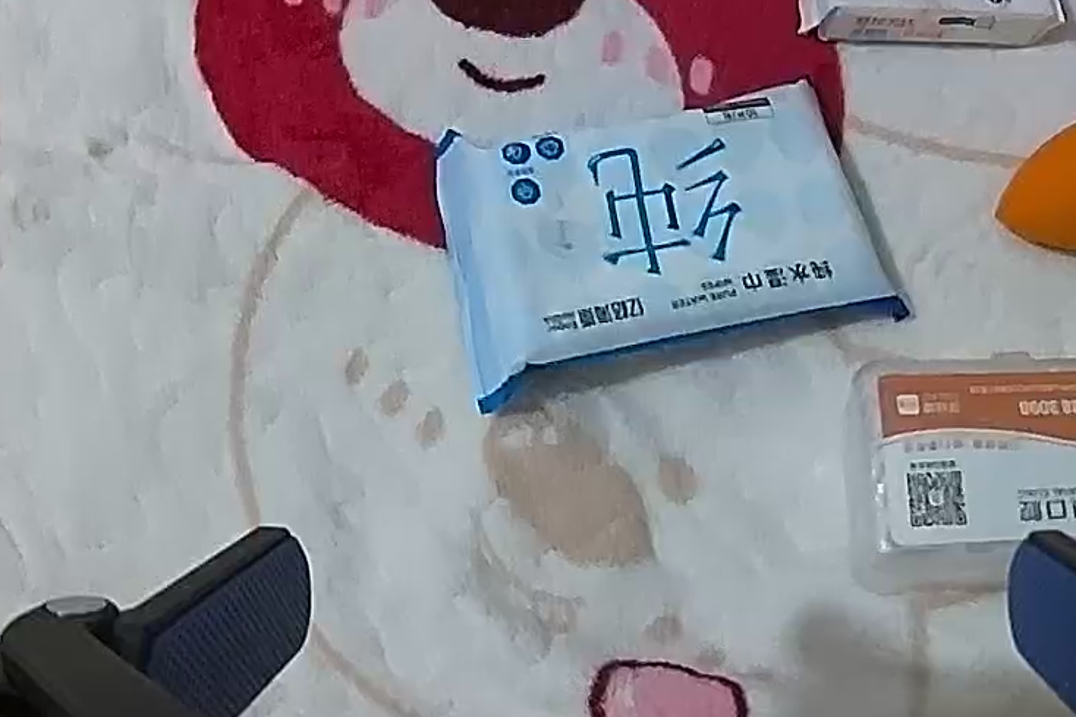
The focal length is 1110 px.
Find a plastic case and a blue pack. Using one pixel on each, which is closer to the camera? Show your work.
Plastic case: at (966, 455), depth ≈ 27.2 cm
Blue pack: at (623, 236), depth ≈ 30.1 cm
Compare the depths: 27.2 < 30.1
Answer: plastic case
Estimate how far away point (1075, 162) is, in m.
0.31
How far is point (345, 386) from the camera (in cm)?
30.2
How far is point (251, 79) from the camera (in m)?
0.34
